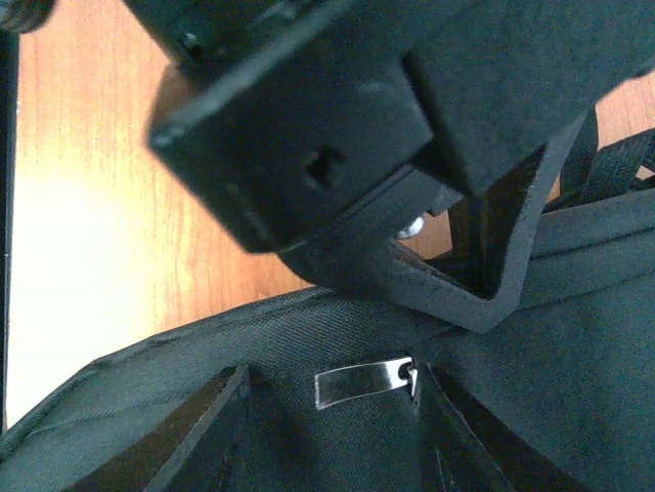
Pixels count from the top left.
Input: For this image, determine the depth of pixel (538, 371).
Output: 14.4 cm
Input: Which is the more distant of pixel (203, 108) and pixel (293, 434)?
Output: Pixel (293, 434)
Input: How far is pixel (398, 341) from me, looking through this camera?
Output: 12.0 cm
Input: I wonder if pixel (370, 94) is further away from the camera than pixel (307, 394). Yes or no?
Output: No
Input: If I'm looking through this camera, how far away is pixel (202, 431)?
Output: 6.8 cm
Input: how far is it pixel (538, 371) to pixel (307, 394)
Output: 8.8 cm
